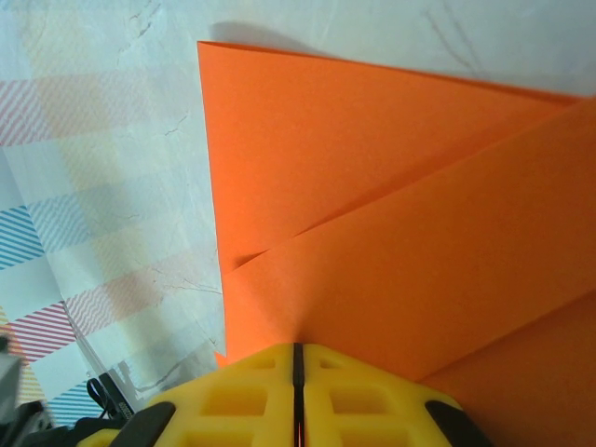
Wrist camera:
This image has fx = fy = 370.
measured distance pixel (x=222, y=129) to the orange paper plane at (x=372, y=185) (centimetres)	4.2
distance from pixel (x=324, y=191) to pixel (x=66, y=364) (centimetres)	75.9
range pixel (x=327, y=93) to pixel (x=175, y=164) (centimetres)	6.7
nearer of pixel (x=324, y=191) and pixel (x=175, y=164)	pixel (x=324, y=191)
3D dist pixel (x=348, y=142) to pixel (x=256, y=328) (centimetres)	6.8
